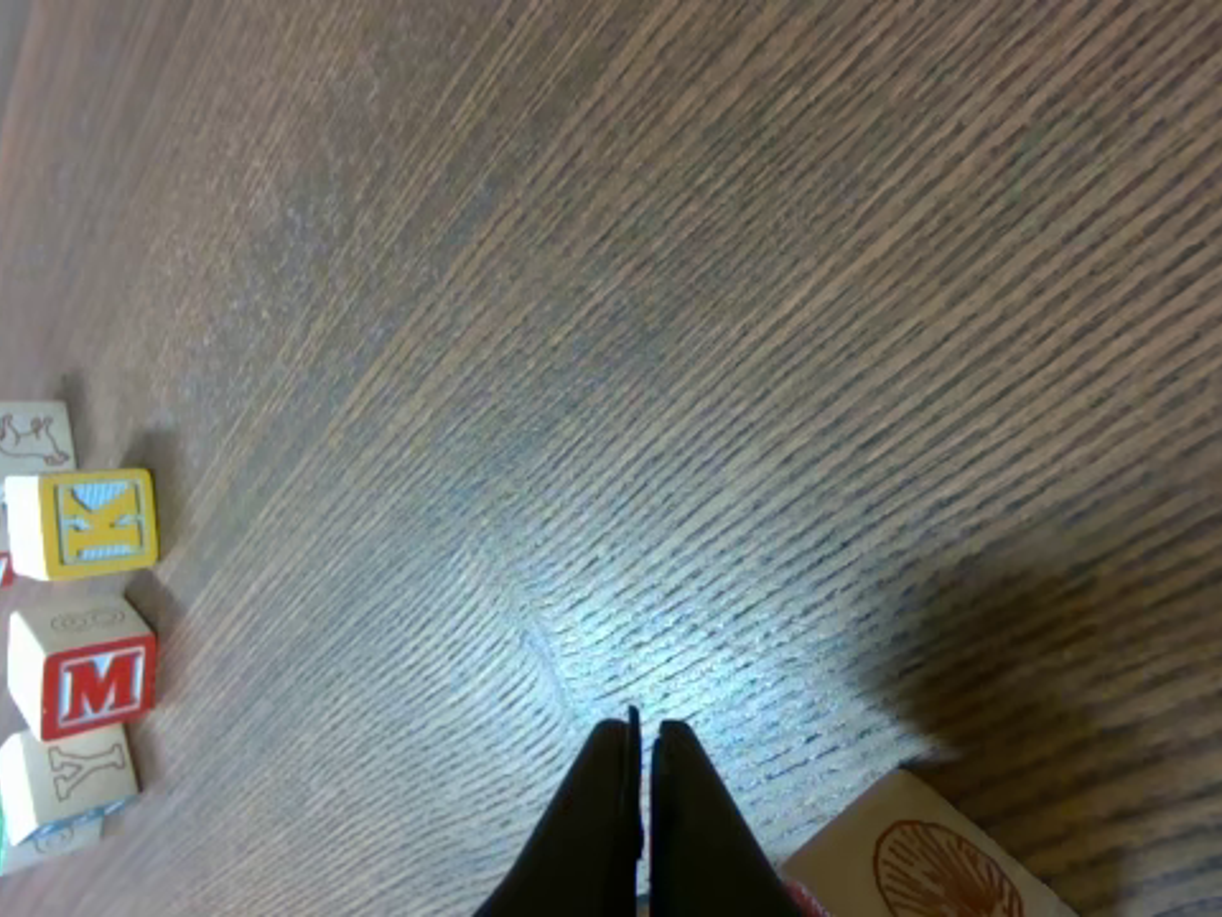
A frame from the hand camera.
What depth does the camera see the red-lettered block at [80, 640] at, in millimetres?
The distance between the lens and the red-lettered block at [80, 640] is 238 mm.
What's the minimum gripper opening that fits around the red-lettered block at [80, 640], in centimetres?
The estimated width of the red-lettered block at [80, 640] is 4.5 cm.
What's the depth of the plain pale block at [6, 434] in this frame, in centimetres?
The depth of the plain pale block at [6, 434] is 27.5 cm.
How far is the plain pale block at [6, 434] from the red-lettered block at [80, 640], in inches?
Between the plain pale block at [6, 434] and the red-lettered block at [80, 640], the distance is 3.4 in.
